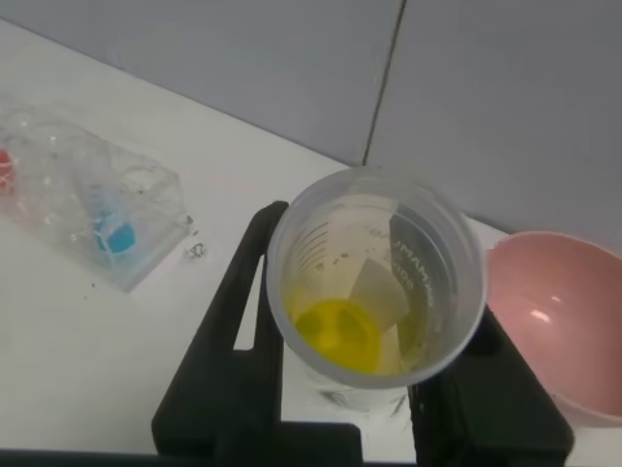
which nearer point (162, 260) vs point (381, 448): Point (381, 448)
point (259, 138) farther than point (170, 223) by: 0.128m
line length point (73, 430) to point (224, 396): 0.275m
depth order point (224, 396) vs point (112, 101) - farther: Point (112, 101)
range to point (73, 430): 0.277m
